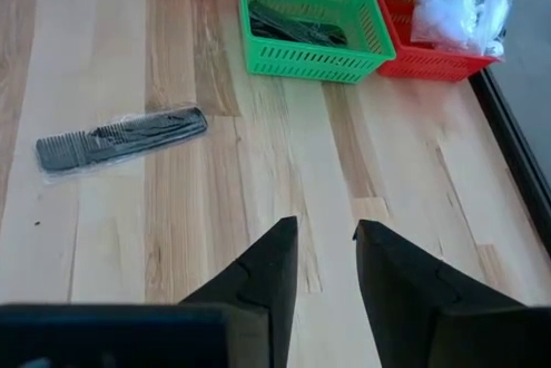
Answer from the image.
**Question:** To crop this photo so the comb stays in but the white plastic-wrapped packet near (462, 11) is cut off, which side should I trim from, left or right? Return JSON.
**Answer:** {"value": "right"}

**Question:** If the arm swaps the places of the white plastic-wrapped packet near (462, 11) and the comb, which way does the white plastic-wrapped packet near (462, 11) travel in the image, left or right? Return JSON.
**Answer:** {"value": "left"}

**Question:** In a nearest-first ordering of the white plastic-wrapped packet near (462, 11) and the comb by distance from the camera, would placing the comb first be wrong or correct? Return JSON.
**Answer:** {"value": "correct"}

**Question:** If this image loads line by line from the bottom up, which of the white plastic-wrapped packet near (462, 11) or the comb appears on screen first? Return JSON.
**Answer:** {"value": "the comb"}

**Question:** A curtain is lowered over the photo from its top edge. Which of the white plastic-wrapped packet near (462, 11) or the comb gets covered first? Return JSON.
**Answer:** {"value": "the white plastic-wrapped packet"}

